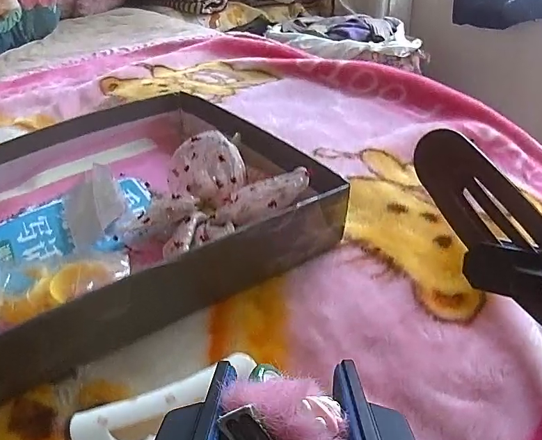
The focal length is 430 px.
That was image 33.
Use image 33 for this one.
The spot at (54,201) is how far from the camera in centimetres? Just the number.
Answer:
28.7
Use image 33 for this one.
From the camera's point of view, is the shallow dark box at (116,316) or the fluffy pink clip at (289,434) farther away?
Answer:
shallow dark box
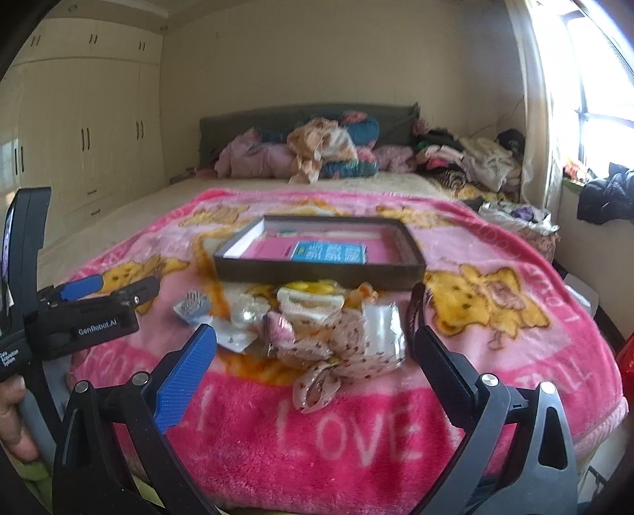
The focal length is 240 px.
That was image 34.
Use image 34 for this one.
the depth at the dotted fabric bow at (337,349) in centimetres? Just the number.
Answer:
21.6
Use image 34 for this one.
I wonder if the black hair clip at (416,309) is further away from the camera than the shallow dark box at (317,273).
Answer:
No
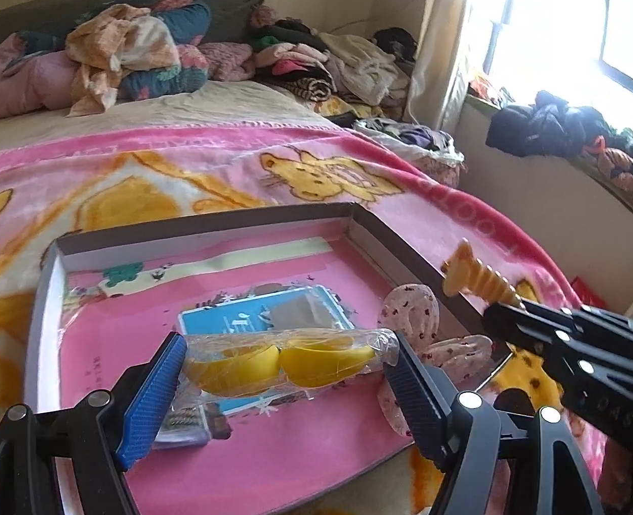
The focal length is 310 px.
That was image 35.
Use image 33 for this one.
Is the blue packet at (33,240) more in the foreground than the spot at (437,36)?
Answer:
Yes
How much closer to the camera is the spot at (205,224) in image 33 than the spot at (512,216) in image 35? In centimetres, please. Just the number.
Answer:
115.7
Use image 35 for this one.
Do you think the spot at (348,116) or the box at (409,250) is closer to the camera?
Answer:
box at (409,250)
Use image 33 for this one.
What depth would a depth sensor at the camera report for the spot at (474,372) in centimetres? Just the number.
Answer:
18.3
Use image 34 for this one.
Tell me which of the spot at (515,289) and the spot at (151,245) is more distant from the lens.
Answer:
spot at (151,245)
